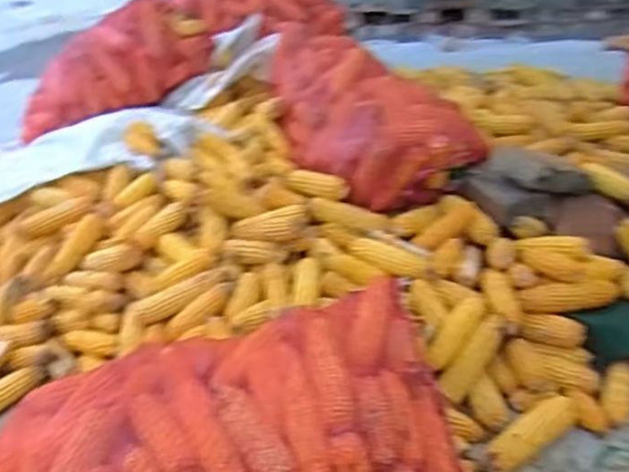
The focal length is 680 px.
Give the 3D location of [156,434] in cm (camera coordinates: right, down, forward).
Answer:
(-20.7, 25.8, 87.3)

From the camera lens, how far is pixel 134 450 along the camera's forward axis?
87.0cm

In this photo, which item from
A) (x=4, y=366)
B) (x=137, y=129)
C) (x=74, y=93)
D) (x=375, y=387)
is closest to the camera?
(x=375, y=387)

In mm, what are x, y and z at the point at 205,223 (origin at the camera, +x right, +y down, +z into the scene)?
(-249, -29, 1541)

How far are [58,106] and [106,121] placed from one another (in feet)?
1.601

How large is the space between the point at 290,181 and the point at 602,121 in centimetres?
123.1

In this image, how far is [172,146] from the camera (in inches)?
67.38

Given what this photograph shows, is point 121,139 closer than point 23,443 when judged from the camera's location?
No

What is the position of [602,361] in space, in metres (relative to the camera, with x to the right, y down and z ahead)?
(0.551, 0.239, 1.307)

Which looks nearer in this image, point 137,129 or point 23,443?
point 23,443

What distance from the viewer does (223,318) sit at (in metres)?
1.342

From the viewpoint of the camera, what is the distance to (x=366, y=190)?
60.01 inches

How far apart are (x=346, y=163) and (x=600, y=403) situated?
752 millimetres

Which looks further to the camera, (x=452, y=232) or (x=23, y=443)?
(x=452, y=232)

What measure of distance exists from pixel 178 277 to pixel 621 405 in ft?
2.898

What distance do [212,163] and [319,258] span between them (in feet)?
1.426

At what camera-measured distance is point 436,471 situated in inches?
36.69

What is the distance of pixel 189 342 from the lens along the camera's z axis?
3.350ft

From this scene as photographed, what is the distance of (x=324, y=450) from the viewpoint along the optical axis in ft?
2.903

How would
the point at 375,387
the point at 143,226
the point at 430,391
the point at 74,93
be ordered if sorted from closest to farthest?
the point at 375,387 < the point at 430,391 < the point at 143,226 < the point at 74,93

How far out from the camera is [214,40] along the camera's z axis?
217.9 cm

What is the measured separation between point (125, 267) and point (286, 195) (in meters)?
0.396

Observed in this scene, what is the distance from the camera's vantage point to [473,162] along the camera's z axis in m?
1.579
